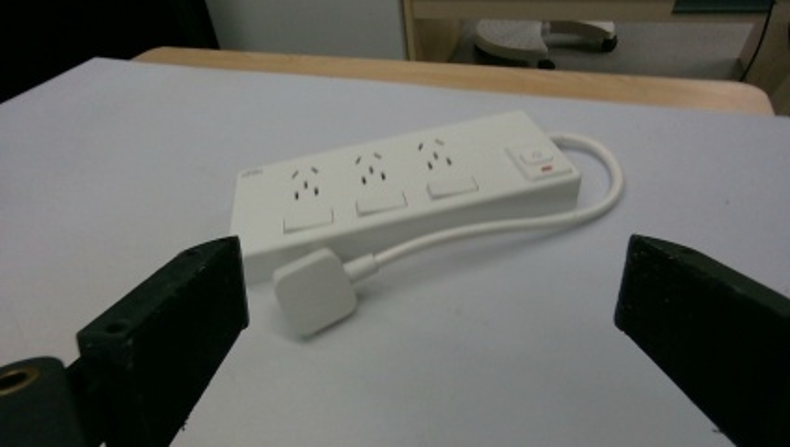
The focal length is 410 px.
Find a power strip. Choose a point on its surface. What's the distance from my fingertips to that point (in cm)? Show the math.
Where the fingertips would meet: at (426, 246), depth ~ 11.2 cm
Power strip: at (358, 198), depth ~ 24.9 cm
Ahead = object depth - fingertip depth = 24.9 - 11.2 = 13.7 cm
Right of the fingertips ~ -3.1 cm
Down from the fingertips ~ -2.2 cm
Straight-line distance = sqrt(ahead**2 + right**2 + down**2) = sqrt(13.7**2 + (-3.1)**2 + (-2.2)**2) = 14.2 cm
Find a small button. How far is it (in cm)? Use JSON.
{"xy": [442, 189], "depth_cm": 24.2}
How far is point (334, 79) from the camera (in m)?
0.432
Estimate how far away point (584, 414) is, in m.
0.168
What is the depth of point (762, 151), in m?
0.270
